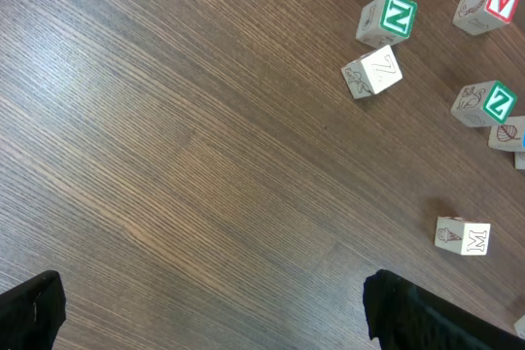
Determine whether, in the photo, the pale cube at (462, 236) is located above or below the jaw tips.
above

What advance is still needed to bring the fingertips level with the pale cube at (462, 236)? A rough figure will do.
around 162 mm

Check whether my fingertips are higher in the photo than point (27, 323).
yes

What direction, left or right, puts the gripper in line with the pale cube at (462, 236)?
right

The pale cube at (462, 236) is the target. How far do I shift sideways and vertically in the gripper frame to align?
right by 222 mm, then down by 103 mm

